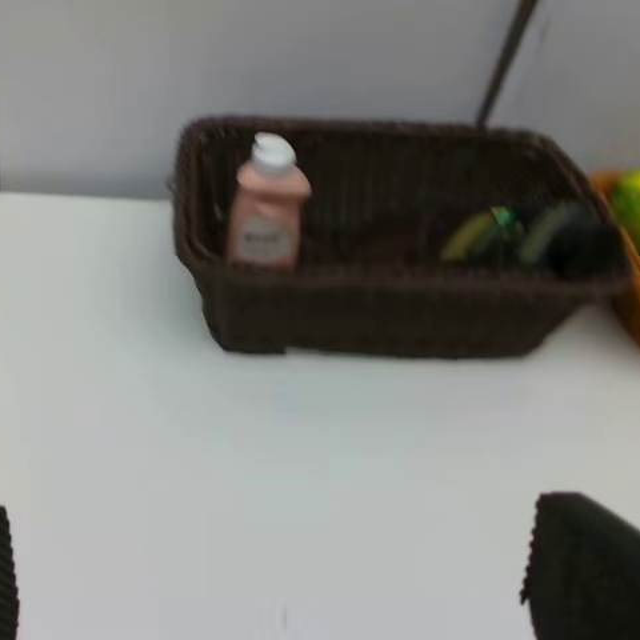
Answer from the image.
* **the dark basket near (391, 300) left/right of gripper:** Right
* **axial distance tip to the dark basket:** 0.37 m
